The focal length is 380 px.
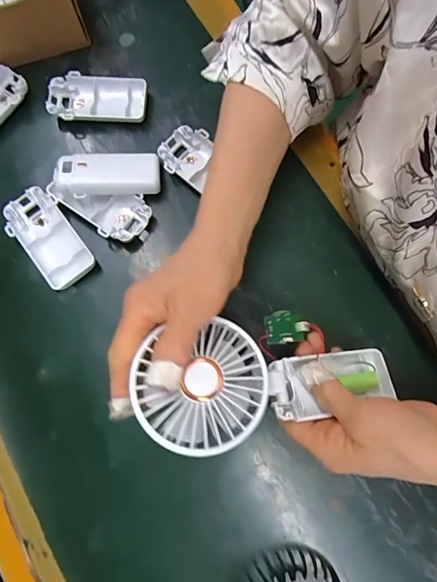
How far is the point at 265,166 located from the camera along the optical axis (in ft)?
0.920

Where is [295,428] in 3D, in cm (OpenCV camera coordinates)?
(5.3, 9.5, 26.2)

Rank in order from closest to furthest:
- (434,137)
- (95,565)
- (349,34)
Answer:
(434,137) → (349,34) → (95,565)

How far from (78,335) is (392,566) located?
31.3 centimetres

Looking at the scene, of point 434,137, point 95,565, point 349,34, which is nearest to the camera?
point 434,137

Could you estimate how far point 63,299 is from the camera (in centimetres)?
33.8

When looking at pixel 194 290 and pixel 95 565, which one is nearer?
pixel 194 290

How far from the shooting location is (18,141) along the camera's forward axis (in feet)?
1.250

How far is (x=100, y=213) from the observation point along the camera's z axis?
0.353m

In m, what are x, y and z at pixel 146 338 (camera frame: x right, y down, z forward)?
(-0.046, 0.030, 0.243)

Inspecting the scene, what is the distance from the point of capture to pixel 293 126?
1.000 feet

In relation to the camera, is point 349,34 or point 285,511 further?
point 285,511

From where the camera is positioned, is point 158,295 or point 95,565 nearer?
point 158,295

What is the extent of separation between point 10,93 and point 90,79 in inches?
3.34

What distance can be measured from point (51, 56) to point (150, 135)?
14.2 centimetres

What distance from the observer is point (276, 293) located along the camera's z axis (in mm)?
337

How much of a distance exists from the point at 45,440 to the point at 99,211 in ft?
0.668

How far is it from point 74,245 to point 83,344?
0.289ft

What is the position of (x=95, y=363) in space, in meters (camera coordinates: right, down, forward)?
(-0.106, 0.062, 0.326)

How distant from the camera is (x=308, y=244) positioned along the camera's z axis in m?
0.349

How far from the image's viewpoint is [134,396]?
229 millimetres

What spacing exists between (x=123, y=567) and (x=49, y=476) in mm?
90

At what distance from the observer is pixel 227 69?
0.973 ft
